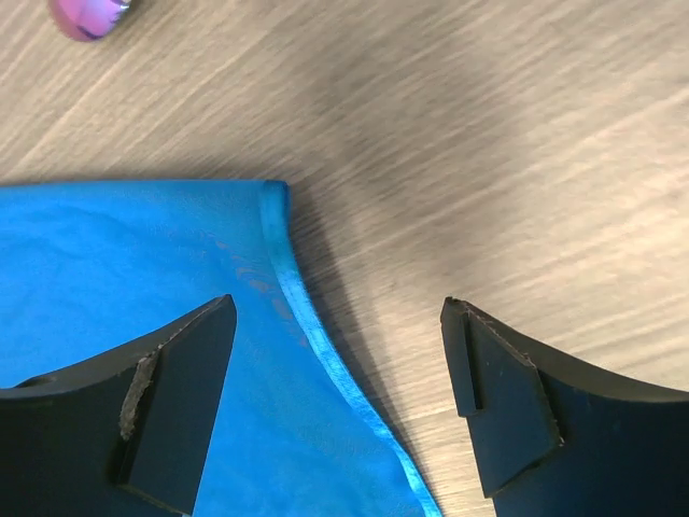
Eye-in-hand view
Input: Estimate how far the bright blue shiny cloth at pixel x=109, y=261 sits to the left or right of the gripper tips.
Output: 12.8 cm to the left
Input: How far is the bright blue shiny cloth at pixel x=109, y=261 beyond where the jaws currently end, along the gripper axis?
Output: 6.4 cm
